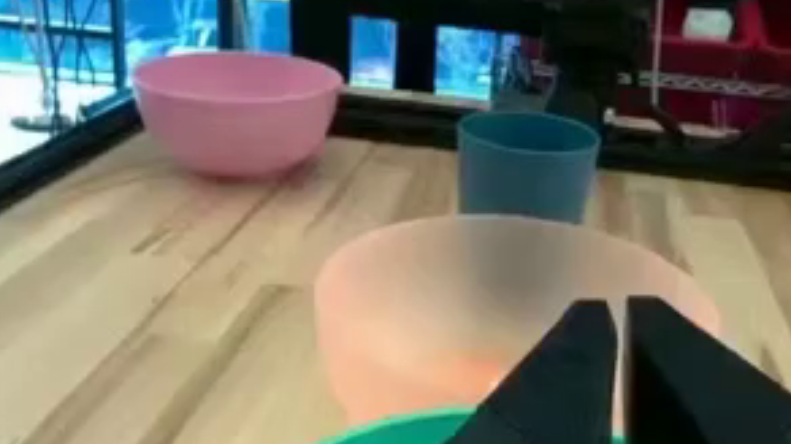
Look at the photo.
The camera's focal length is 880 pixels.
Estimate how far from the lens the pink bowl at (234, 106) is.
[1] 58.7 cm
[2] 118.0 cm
1
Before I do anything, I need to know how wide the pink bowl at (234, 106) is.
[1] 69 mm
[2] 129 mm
2
